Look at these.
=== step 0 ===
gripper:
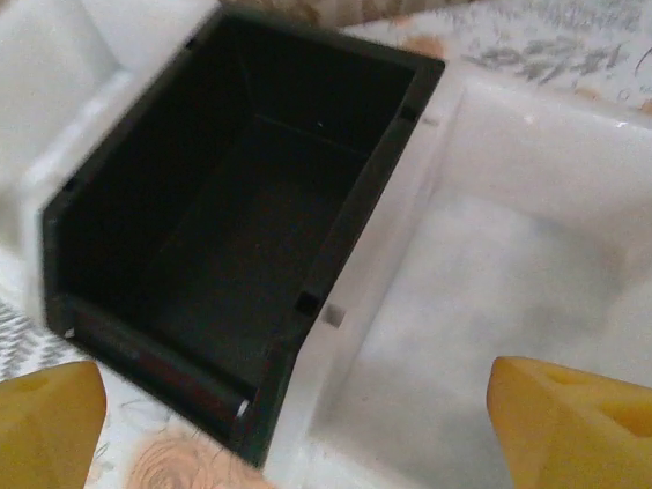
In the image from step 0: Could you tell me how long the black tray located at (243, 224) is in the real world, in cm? 18.1 cm
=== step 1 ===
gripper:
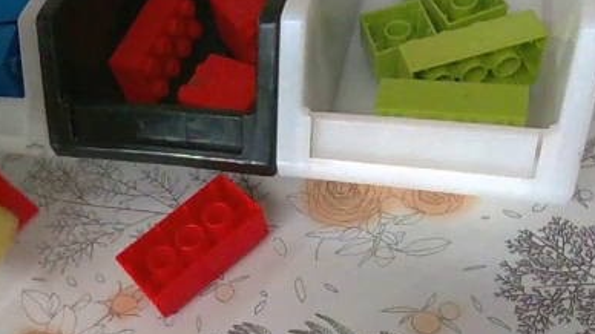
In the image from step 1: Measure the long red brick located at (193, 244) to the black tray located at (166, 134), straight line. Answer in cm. 5.6 cm
